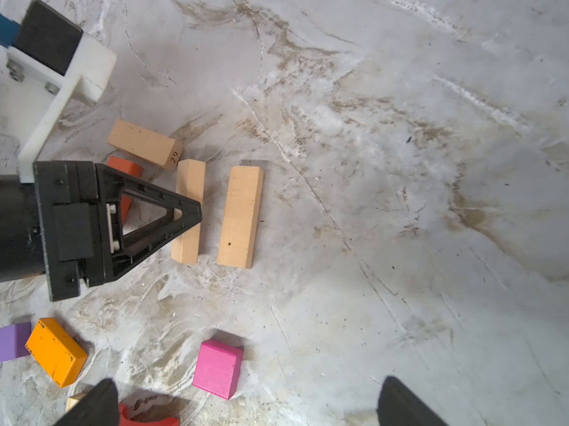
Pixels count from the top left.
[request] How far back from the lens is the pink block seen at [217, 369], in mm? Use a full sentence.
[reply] From the lens, the pink block seen at [217, 369] is about 199 mm away.
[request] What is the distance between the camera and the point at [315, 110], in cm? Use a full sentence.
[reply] From the viewpoint of this photo, the point at [315, 110] is 24.5 cm away.
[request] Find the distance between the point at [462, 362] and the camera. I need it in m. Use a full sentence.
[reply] The camera is separated from the point at [462, 362] by 0.189 m.
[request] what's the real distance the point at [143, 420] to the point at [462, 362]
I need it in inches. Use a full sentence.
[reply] The point at [143, 420] and the point at [462, 362] sit about 9.3 in from each other.
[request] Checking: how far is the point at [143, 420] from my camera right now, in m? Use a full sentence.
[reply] Relative to the camera, the point at [143, 420] sits at a depth of 0.216 m.
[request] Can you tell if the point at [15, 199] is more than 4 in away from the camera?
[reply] Yes.
